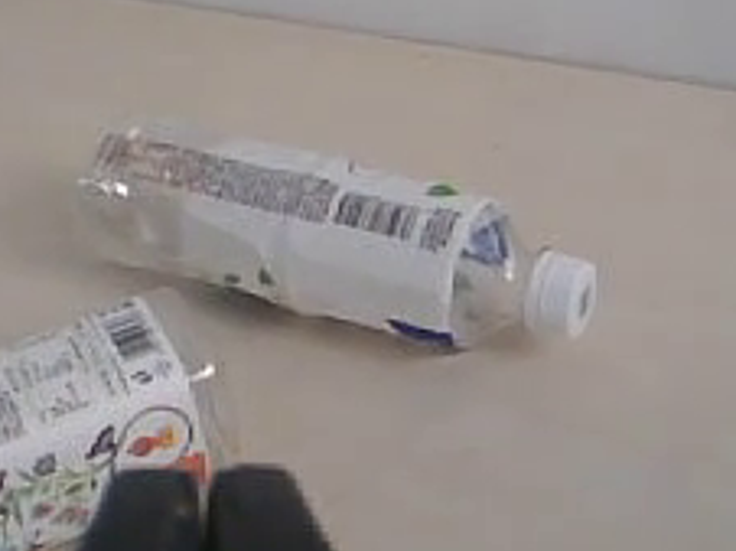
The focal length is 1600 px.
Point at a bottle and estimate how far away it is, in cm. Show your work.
Position in the image: (311, 233)
Edge pixels: (85, 173), (593, 304)
Span in pixels = √((593 - 85)² + (304 - 173)²) = 525 px
True span ≈ 21.4 cm
Depth = focal length · true span / span in pixels = 1600 · 21.4 / 525 = 65.2 cm
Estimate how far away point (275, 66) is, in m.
0.818
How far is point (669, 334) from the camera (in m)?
0.608
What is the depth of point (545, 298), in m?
0.590
